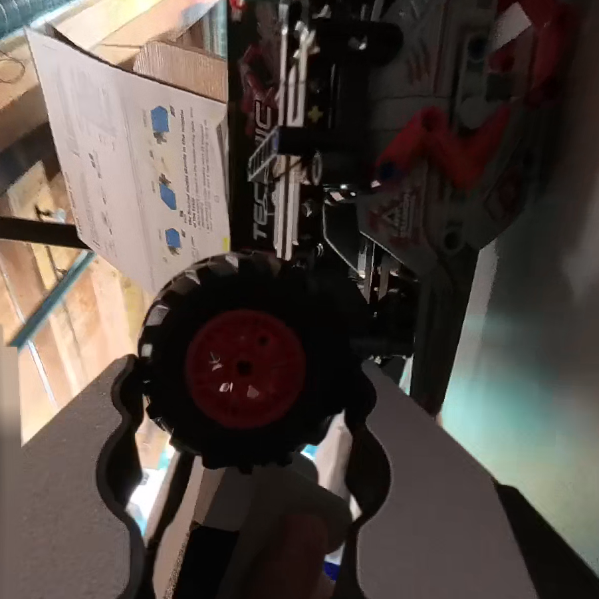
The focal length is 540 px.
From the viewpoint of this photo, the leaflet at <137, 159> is 0.62 meters away.
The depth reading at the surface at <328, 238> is 0.16 meters.
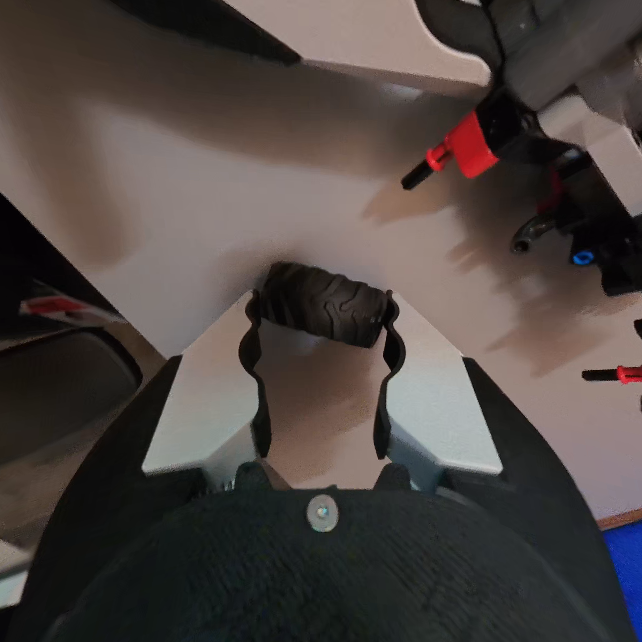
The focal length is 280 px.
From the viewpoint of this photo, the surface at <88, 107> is 0.11 meters away.
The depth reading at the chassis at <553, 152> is 0.08 meters.
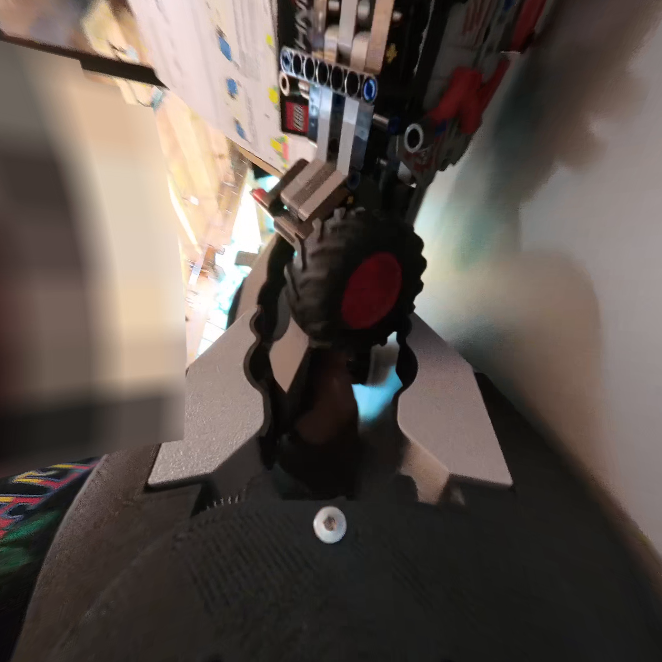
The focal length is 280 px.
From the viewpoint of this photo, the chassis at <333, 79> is 0.09 meters away.
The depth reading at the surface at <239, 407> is 0.08 meters.
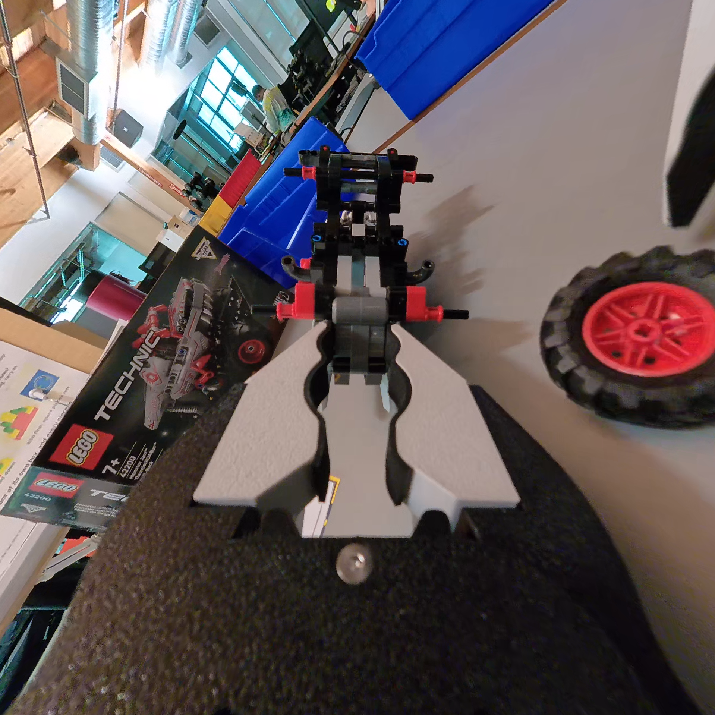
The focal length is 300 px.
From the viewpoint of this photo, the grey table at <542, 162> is 0.20 meters away.
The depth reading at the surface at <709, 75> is 0.08 meters.
